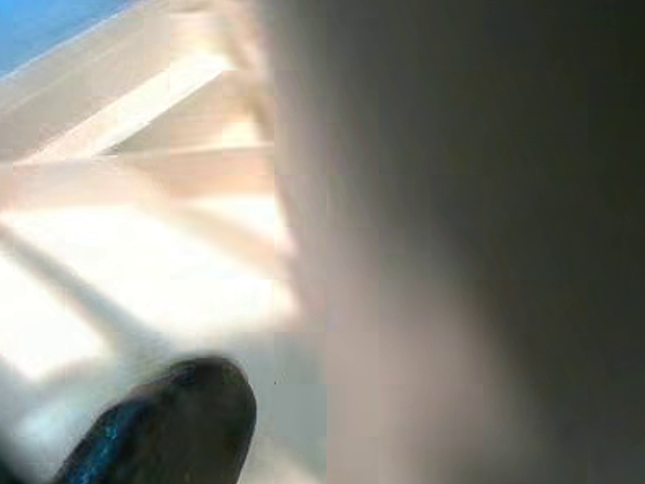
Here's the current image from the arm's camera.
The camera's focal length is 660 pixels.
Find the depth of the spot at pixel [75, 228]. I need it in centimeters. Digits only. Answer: 31.4
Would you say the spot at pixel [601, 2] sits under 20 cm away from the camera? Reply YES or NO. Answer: YES
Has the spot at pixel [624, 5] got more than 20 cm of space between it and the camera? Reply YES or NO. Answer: NO
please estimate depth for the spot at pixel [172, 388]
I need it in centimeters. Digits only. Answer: 8.6
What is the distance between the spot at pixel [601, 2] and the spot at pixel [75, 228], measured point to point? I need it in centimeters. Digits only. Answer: 27.1
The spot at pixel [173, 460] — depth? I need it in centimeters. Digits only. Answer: 7.9
